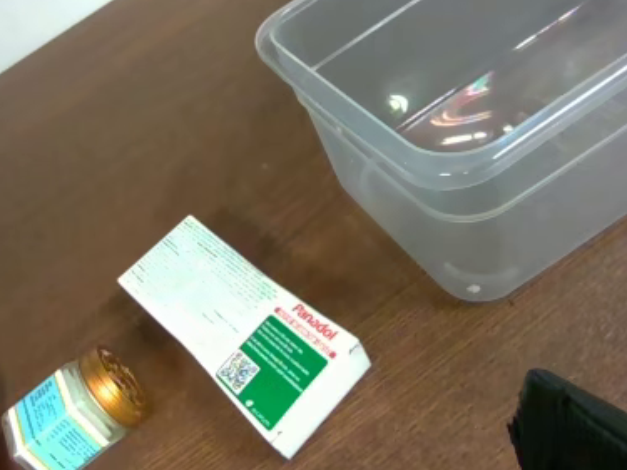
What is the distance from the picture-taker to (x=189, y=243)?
10.49 inches

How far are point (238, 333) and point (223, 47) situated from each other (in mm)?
280

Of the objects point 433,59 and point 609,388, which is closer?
point 609,388

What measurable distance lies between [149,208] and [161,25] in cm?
23.4

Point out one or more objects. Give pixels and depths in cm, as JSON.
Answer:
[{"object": "small gold-capped jar", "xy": [69, 407], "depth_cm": 21.6}, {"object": "white-and-green carton", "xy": [246, 332], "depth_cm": 22.6}]

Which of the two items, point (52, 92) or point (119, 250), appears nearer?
point (119, 250)

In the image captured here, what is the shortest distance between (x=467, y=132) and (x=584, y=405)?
23.1 centimetres

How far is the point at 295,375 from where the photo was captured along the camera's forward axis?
0.211 m

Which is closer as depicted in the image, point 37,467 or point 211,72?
point 37,467

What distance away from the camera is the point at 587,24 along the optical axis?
12.60 inches

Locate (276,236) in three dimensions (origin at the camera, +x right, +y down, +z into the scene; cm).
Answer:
(-2.0, 0.1, 29.2)

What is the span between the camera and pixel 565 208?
215 mm

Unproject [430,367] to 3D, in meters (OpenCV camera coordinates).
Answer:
(0.046, 0.053, 0.228)

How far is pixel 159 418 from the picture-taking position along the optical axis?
24.7 centimetres

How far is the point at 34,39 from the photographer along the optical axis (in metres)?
0.534

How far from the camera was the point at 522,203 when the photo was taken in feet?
0.647

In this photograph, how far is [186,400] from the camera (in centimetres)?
24.8

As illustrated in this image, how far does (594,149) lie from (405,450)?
12.8 cm
